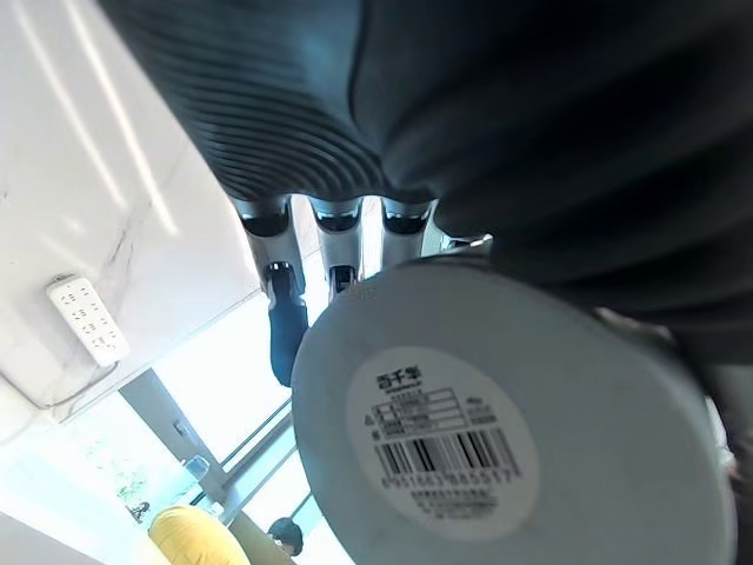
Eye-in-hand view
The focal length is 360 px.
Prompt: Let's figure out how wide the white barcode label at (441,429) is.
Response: Somewhere near 4.8 centimetres.

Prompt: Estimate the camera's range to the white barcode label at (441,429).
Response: It's about 8.2 centimetres away.

